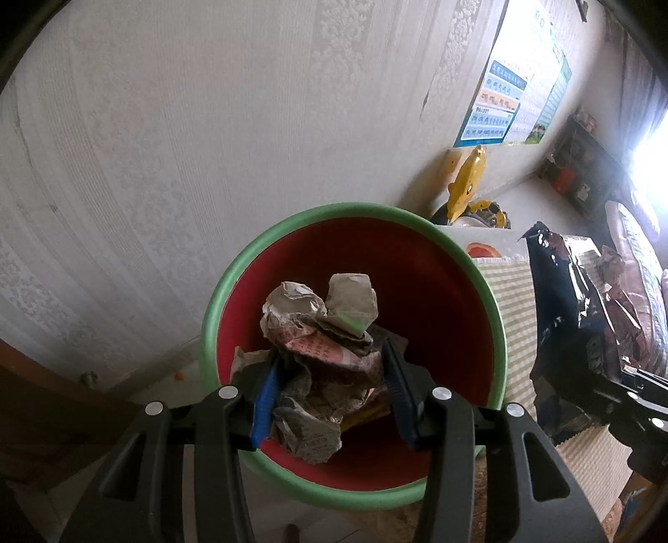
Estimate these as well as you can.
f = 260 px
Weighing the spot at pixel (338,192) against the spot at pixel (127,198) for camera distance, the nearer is the spot at pixel (127,198).
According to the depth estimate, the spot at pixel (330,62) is 23.4 centimetres from the camera.
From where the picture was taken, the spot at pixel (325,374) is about 10.1 centimetres away.
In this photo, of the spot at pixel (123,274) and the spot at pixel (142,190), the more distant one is the spot at pixel (123,274).
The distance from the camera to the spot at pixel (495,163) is 82.8 centimetres.
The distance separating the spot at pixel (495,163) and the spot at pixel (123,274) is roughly 121.3 centimetres.
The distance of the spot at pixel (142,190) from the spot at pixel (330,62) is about 27.5 centimetres.
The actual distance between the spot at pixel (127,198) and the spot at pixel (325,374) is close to 29.6 centimetres.
